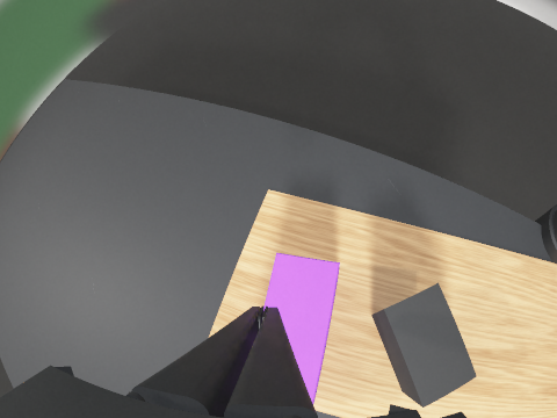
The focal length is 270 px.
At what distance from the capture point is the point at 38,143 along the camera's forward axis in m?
0.557

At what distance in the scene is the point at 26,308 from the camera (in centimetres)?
32.1

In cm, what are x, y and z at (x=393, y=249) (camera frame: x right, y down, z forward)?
(12.2, 4.3, 26.4)

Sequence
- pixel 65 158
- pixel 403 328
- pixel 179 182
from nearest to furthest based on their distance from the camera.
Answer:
pixel 403 328 < pixel 179 182 < pixel 65 158

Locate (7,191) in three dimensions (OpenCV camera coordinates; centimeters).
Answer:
(-80.8, -5.2, 50.6)

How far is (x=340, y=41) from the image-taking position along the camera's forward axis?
1663mm

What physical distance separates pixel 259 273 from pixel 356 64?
1.657m

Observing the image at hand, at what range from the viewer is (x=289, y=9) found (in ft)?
6.816

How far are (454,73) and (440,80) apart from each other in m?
0.176

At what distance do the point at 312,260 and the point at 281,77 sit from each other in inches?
62.46

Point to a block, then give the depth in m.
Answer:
(304, 309), 0.200 m

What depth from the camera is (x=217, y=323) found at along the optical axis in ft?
0.866

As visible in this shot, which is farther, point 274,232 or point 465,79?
point 465,79

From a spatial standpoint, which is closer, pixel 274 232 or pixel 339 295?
pixel 339 295

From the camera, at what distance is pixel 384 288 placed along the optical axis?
248 millimetres

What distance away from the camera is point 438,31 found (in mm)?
1619

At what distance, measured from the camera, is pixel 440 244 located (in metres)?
0.255

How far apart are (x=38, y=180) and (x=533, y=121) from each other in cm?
232.9
